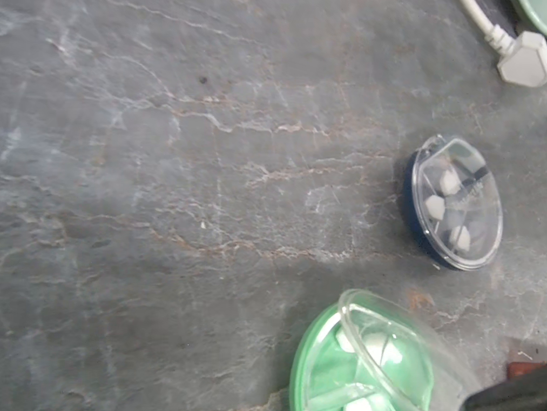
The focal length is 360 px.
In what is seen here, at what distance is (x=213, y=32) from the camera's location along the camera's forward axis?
7.05 inches

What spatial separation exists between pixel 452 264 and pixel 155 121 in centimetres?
15.7

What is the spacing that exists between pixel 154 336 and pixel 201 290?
0.02 metres

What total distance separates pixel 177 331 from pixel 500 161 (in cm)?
24.5

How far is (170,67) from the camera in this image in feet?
0.54

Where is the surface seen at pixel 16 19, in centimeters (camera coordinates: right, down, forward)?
(-9.1, -6.1, 14.6)

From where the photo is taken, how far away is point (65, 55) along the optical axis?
14.9 centimetres

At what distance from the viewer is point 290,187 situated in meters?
0.17

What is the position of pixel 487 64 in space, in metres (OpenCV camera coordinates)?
(0.165, -0.100, 0.276)

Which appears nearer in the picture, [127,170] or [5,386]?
[5,386]

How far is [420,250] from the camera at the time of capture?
0.20 meters

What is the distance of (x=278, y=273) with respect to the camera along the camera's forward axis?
16.1cm

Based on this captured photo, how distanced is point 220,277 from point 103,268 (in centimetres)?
4.3

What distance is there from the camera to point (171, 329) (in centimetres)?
13.7

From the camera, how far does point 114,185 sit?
0.471 feet

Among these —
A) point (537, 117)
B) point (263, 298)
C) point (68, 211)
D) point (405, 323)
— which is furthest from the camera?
point (537, 117)

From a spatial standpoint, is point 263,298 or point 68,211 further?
point 263,298

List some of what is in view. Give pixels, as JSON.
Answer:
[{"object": "round green pillbox", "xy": [355, 397]}]
